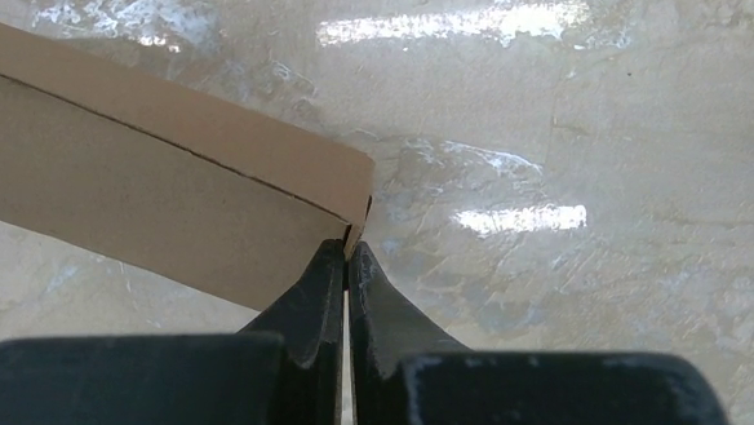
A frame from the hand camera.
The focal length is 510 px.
Determine whether the box seen at (96, 154) is within 4 cm of the end-effector fingertips.
(a) Yes (b) No
Answer: b
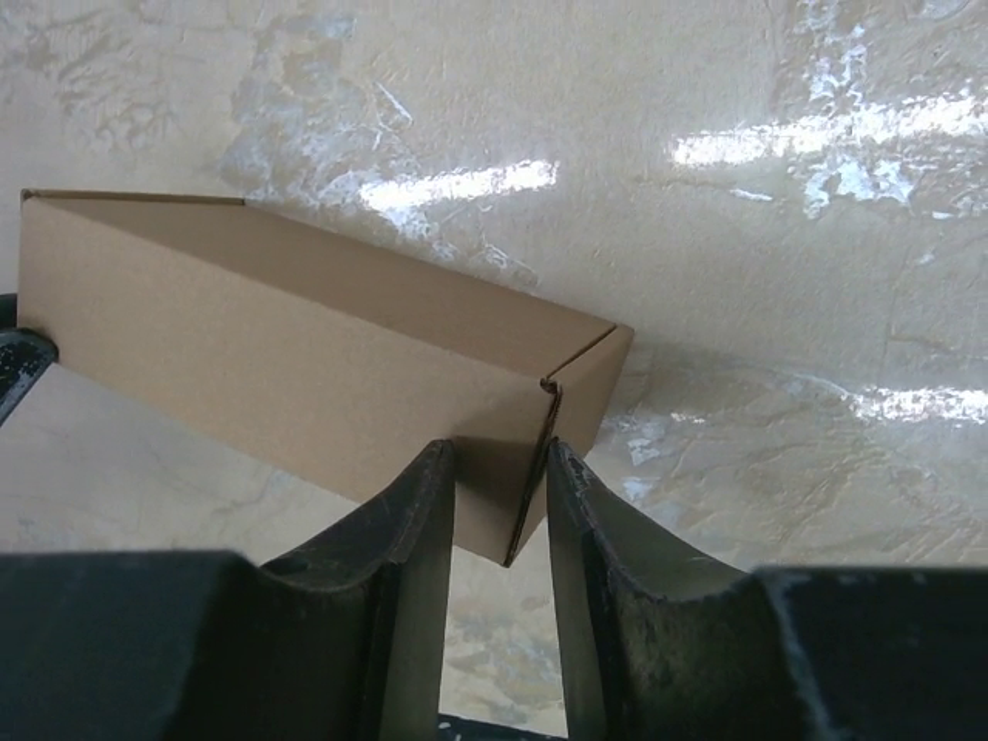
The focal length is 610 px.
Determine whether the box seen at (320, 351) is within 8.8 cm of the end-effector fingertips.
(a) No (b) Yes
Answer: b
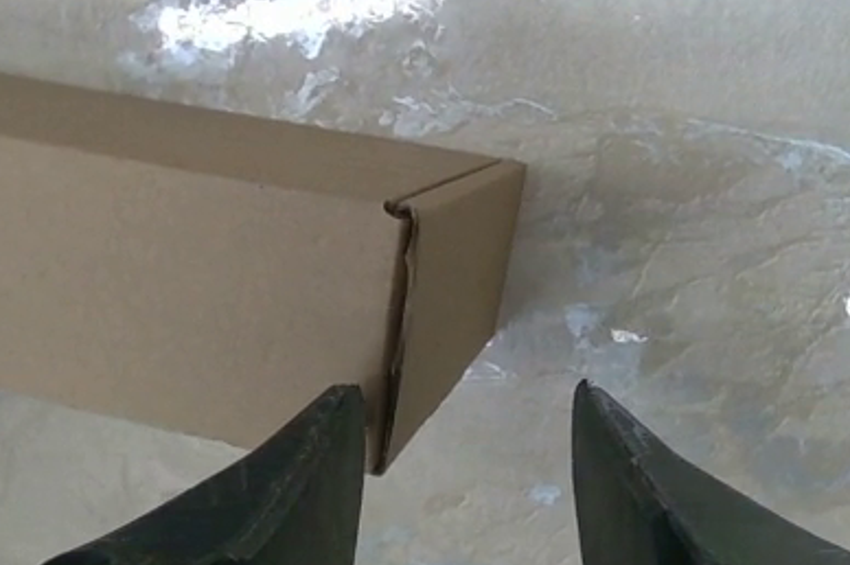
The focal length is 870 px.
Determine whether the box seen at (171, 266) is within 8 cm of the end-effector fingertips.
(a) Yes (b) No
Answer: a
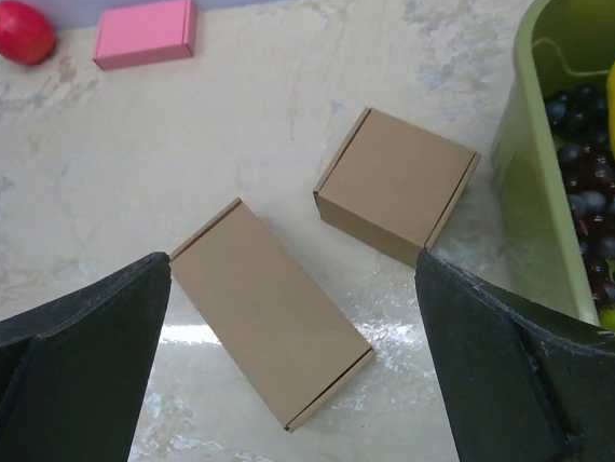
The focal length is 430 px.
Determine whether the bin seen at (574, 29) is within 70 cm of the end-effector fingertips.
(a) Yes (b) No
Answer: a
